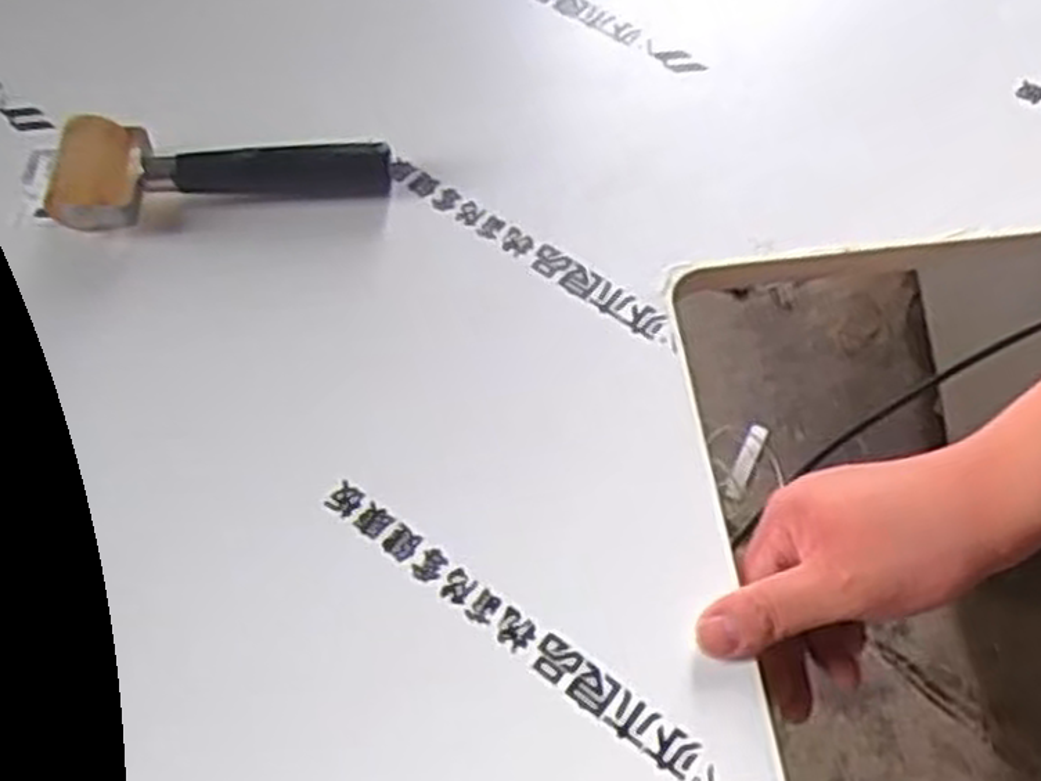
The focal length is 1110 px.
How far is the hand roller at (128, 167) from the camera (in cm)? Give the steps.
Endpoints: (48, 174), (391, 172)
Physical span ≈ 17.9 cm
Span in the image = √((391 - 48)² + (174 - 172)²) = 343 px
Distance = focal length · physical span / span in the image = 1110 · 17.9 / 343 = 57.9 cm
